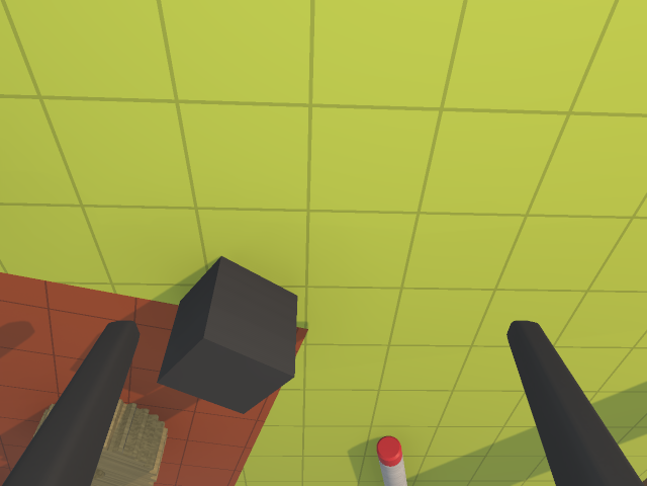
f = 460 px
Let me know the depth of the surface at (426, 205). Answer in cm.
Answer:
Around 13.7 cm.
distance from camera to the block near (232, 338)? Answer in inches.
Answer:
Looks like 5.1 in.
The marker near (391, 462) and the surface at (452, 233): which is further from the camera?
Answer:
My answer is the marker near (391, 462).
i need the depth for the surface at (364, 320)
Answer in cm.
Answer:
It's about 17.2 cm away.
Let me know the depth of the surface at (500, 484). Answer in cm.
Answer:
The camera is 27.7 cm from the surface at (500, 484).
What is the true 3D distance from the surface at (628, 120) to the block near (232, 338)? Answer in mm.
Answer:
Estimated: 121 mm.
